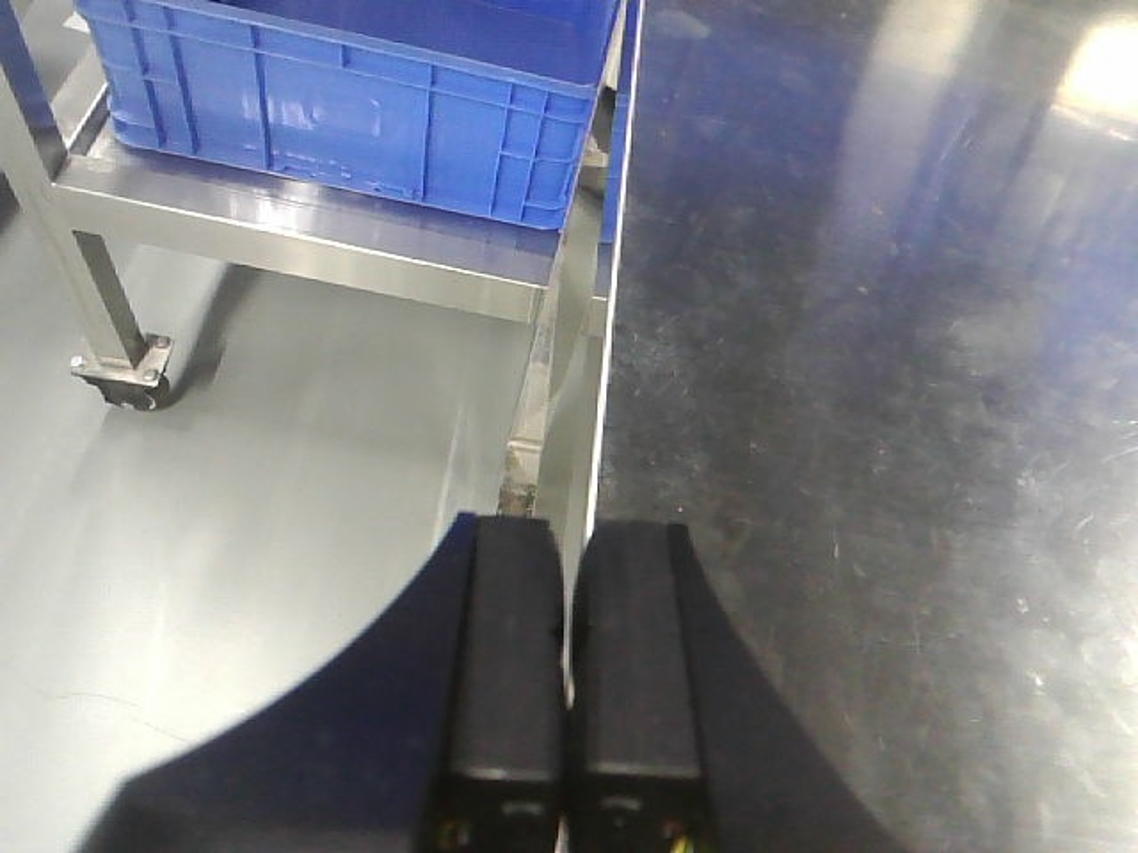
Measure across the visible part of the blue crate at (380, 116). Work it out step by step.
True size ≈ 41.3 cm
Opposite edges: (112, 116), (593, 116)
Apparent size = 593 - 112 = 481 px
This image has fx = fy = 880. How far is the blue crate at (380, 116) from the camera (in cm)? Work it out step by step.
Distance = focal length * true size / apparent size = 880 * 41.3 / 481 = 75.6 cm
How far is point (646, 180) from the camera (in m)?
0.313
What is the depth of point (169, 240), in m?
0.793
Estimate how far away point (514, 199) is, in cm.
80.6
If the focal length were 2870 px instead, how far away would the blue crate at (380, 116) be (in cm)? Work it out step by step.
Distance = focal length * true size / apparent size = 2870 * 41.3 / 481 = 246.4 cm
